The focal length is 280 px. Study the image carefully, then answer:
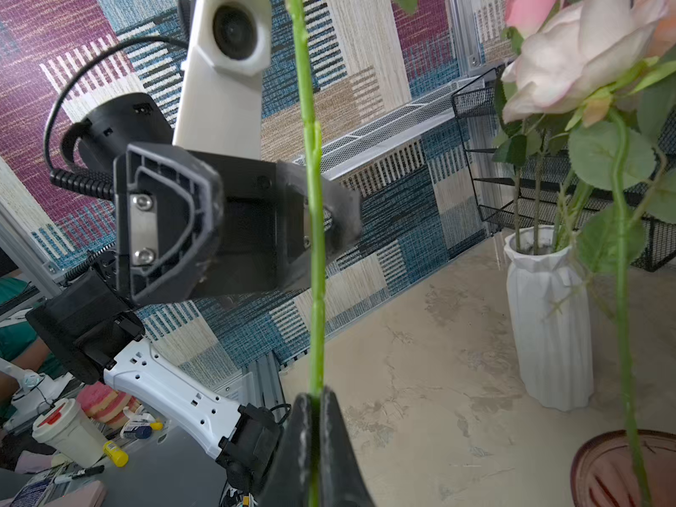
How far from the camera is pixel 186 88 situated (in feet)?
0.433

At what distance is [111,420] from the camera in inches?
27.05

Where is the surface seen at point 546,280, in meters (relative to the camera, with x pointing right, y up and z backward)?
(0.234, -0.028, -0.345)

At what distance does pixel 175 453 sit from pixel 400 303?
596 mm

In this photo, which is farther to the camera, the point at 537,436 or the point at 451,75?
the point at 451,75

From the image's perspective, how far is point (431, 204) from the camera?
0.809 m

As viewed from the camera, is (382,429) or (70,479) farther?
(70,479)

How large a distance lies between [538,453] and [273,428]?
357mm

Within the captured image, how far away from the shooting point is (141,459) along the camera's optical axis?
23.85 inches

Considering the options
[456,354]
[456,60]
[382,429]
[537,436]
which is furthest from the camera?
[456,60]

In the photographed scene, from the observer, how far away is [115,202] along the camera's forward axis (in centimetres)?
11.2

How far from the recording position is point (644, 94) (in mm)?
180

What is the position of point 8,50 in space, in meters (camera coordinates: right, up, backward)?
(-0.547, 0.316, -0.423)

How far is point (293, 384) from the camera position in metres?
0.644

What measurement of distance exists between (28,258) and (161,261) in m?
0.647

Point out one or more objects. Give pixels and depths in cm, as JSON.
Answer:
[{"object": "white ribbed vase", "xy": [545, 316], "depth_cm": 36.2}]

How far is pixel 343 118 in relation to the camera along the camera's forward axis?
25.89 inches

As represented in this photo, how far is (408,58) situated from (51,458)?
136.5 cm
